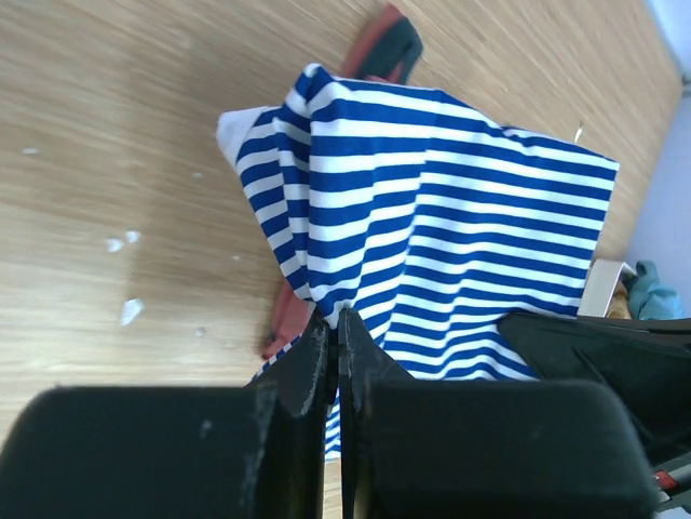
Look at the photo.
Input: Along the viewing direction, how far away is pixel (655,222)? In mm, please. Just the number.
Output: 729
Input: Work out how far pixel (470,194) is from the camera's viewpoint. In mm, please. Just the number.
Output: 186
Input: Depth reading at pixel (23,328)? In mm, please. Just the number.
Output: 218
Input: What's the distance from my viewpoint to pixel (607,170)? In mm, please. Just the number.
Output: 201
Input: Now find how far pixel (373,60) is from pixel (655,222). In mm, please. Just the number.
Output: 685
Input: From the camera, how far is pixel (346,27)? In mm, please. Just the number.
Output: 290
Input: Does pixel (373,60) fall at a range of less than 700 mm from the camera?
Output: Yep
